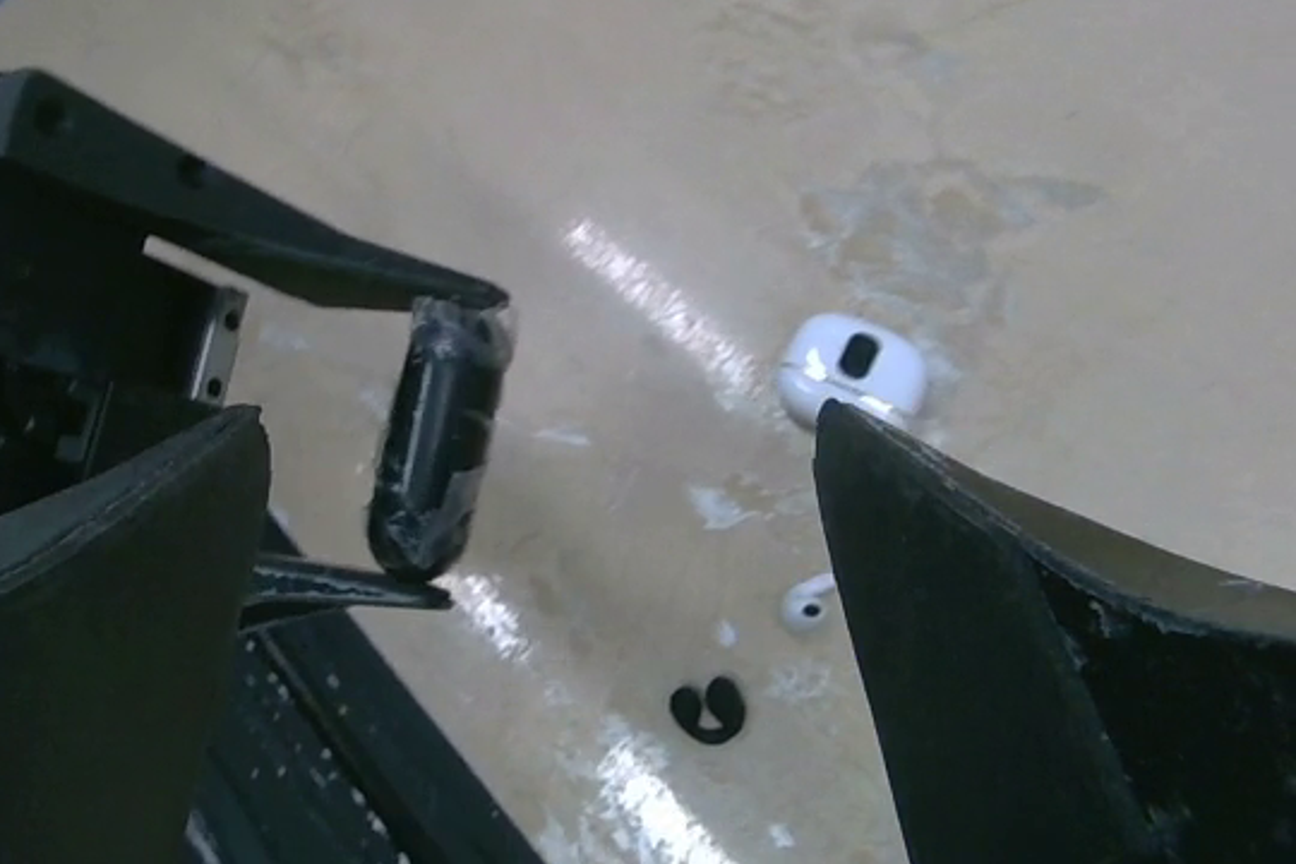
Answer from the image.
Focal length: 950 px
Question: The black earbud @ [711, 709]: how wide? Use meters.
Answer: That'd be about 0.026 m.

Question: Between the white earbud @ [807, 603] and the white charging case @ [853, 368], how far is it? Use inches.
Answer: Straight line: 3.5 in.

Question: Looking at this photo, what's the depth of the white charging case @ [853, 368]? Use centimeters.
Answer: About 35.4 cm from the camera.

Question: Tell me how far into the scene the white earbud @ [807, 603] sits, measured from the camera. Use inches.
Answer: About 13.4 in.

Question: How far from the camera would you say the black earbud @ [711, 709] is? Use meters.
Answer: The black earbud @ [711, 709] sits about 0.344 m away.

